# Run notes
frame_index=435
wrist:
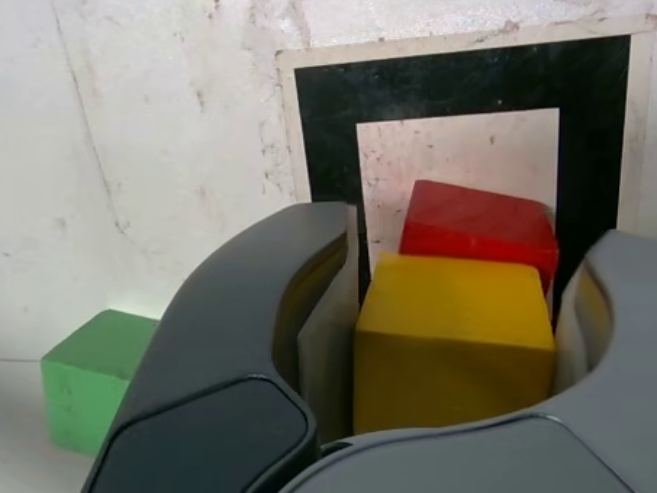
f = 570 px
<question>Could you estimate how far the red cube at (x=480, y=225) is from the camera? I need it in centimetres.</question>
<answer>15.0</answer>
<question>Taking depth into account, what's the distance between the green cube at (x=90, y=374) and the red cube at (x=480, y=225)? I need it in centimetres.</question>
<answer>14.0</answer>
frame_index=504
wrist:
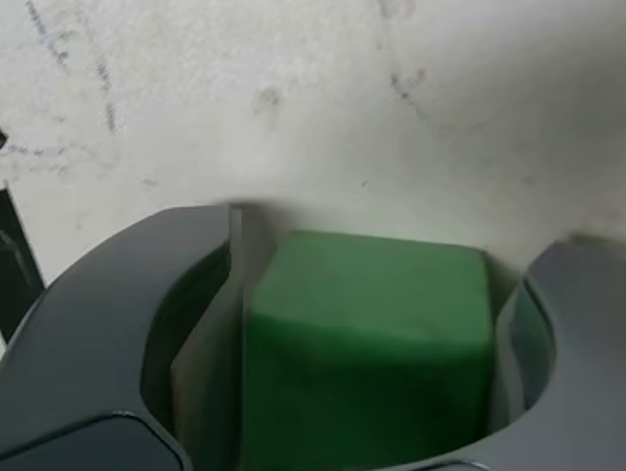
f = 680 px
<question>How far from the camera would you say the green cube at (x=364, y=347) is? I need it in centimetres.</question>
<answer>10.7</answer>
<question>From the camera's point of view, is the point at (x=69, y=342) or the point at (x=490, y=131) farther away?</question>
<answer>point at (x=490, y=131)</answer>
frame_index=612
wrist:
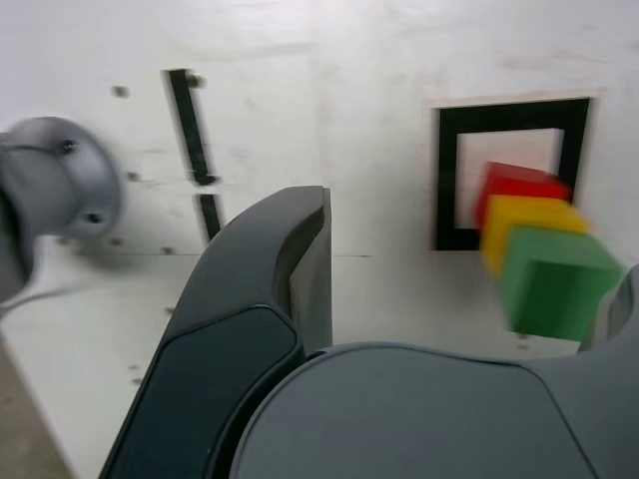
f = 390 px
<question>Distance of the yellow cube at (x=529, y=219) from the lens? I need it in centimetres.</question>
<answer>20.3</answer>
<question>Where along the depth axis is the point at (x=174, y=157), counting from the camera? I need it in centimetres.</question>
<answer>31.0</answer>
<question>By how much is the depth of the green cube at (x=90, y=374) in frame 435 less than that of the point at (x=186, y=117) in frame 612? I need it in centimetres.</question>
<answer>9.9</answer>
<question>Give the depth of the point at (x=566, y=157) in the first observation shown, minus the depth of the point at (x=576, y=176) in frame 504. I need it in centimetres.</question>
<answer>3.9</answer>
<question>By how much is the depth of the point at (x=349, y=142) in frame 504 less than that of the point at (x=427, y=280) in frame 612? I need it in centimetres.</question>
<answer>17.6</answer>
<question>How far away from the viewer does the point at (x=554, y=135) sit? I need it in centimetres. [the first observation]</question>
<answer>16.9</answer>
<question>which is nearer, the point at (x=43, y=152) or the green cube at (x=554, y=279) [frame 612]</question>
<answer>green cube at (x=554, y=279)</answer>
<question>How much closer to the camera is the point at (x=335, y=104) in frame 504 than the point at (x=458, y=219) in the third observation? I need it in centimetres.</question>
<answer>15.2</answer>
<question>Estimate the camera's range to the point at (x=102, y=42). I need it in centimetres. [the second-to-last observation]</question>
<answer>13.6</answer>
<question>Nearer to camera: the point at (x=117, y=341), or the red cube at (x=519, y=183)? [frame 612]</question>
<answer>red cube at (x=519, y=183)</answer>
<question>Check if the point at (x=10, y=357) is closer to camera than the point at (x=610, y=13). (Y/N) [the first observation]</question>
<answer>N.</answer>
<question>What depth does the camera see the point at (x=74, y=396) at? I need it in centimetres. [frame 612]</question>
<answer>46.9</answer>
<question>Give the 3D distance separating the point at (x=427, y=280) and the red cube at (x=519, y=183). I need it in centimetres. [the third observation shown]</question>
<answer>10.8</answer>
